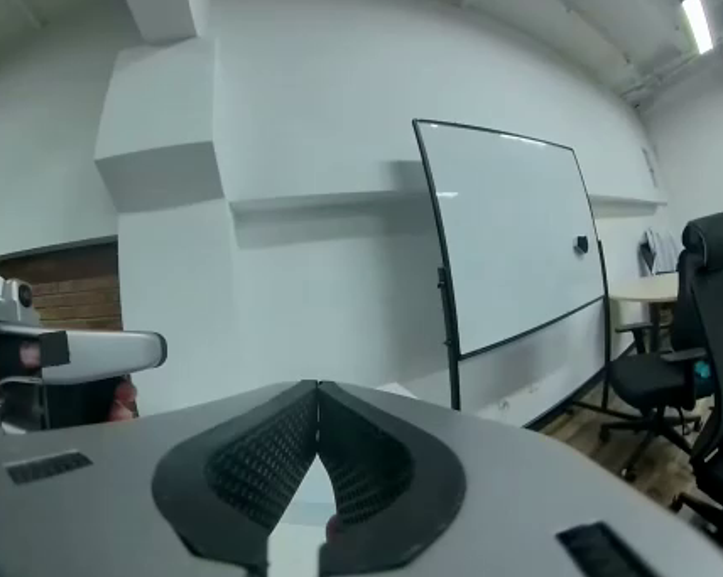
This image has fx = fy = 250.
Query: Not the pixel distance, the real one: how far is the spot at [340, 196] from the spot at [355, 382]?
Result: 77.3 cm.
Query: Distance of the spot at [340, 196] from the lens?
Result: 94.9 cm.
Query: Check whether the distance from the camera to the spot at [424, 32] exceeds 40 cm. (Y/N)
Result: Y.
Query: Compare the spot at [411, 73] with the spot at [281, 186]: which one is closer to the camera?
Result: The spot at [281, 186].
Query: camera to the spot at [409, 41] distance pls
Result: 104.3 cm.
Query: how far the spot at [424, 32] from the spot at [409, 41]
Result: 18.4 cm.
